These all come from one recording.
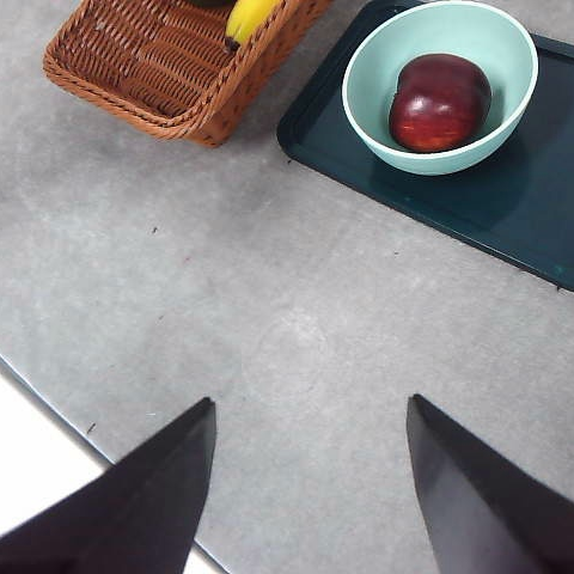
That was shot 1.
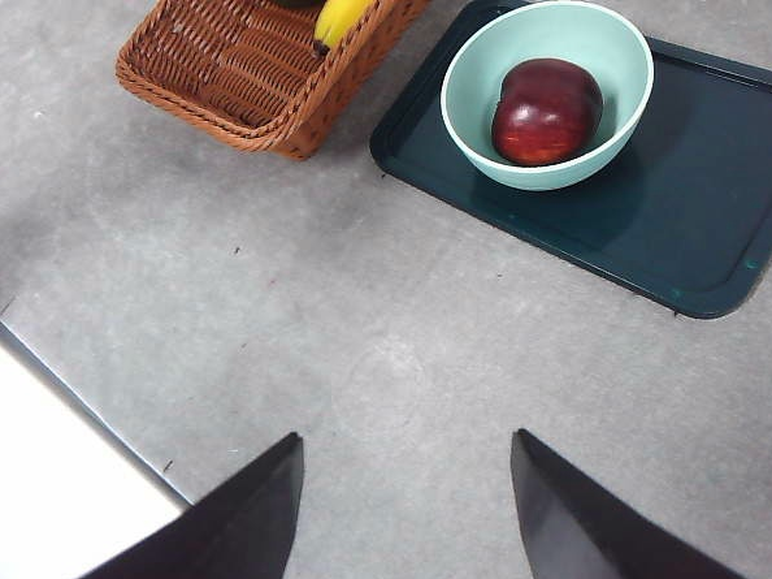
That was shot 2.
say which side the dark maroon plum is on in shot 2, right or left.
Right.
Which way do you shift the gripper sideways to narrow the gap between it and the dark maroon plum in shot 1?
Right.
